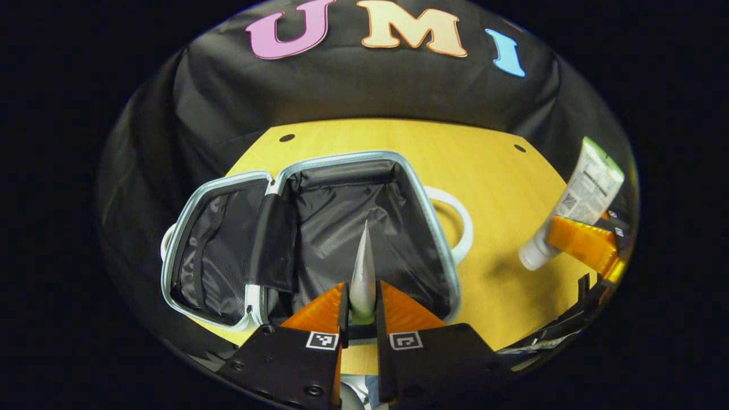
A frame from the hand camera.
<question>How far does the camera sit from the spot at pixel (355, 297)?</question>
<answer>around 10.7 cm</answer>
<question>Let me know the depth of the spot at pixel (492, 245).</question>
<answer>around 25.4 cm</answer>
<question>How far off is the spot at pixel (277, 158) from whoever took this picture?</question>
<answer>around 45.2 cm</answer>
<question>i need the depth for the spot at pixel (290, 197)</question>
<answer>around 30.3 cm</answer>
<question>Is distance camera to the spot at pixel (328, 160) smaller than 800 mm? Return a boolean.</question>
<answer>true</answer>
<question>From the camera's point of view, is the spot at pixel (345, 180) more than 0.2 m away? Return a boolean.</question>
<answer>true</answer>
